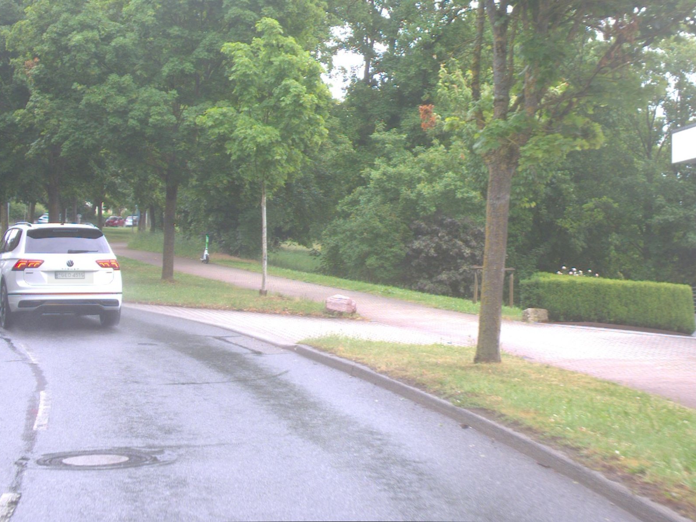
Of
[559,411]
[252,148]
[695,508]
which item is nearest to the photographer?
[695,508]

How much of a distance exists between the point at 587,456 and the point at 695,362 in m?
11.3

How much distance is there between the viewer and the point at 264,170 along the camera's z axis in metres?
31.9

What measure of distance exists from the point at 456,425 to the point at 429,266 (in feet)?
135

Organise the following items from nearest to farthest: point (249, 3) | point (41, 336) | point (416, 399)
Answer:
point (416, 399) < point (41, 336) < point (249, 3)

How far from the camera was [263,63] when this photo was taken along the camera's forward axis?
102 feet

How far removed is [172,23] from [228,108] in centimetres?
234

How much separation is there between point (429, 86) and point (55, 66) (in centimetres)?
2641

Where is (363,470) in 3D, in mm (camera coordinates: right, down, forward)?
(104, 1346, 9671)

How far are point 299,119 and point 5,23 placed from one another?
15.9 metres

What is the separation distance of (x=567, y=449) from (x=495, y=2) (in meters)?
5.60

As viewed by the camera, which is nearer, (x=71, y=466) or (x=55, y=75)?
(x=71, y=466)

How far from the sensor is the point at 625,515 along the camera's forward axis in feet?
27.0

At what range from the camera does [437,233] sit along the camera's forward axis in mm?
52637

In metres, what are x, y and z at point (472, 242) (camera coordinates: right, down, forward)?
(4.32, -0.65, 51.93)

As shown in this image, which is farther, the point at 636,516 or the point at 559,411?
the point at 559,411

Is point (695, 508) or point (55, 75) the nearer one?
point (695, 508)

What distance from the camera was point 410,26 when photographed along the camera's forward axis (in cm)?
6154

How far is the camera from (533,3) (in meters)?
16.3

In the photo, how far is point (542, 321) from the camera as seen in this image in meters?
29.1

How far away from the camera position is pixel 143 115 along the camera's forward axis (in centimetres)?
3402

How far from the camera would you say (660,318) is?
3144 cm

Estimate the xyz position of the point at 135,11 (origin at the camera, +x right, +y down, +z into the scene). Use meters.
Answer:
(-5.50, -6.42, 38.59)
